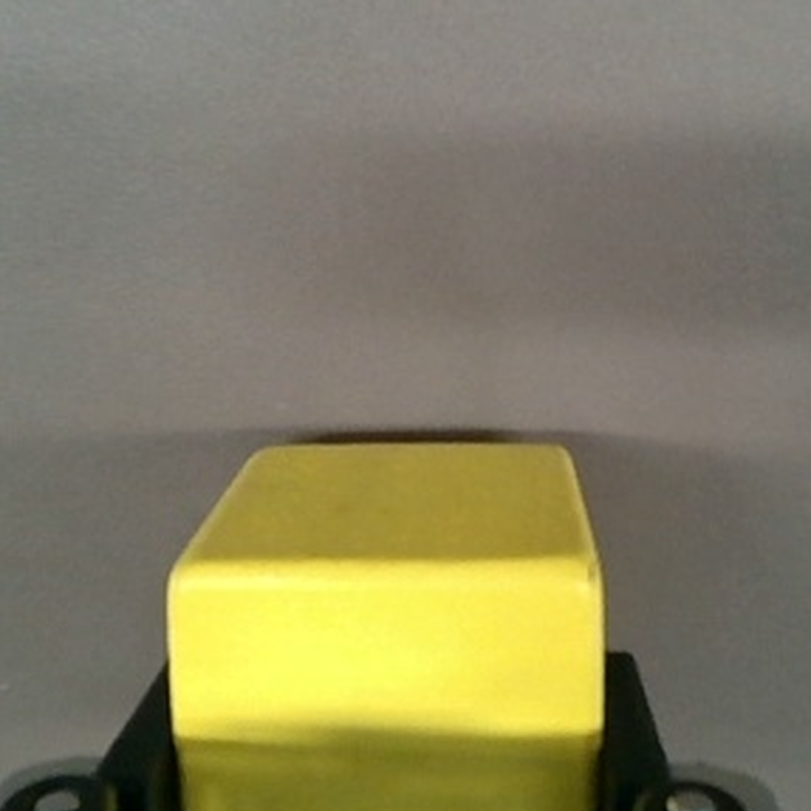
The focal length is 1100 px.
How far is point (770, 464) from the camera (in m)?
0.183
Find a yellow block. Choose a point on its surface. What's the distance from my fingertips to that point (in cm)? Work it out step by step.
Where the fingertips would meet: pixel (409, 713), depth ≈ 16.4 cm
Yellow block: pixel (382, 606), depth ≈ 12.4 cm
Ahead = object depth - fingertip depth = 12.4 - 16.4 = -4.0 cm
Right of the fingertips ≈ 0.0 cm
Down from the fingertips ≈ -2.7 cm
Distance = sqrt(ahead^2 + right^2 + down^2) = sqrt((-4.0)^2 + 0.0^2 + (-2.7)^2) = 4.8 cm
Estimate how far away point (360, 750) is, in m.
0.126
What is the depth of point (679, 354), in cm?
17.7
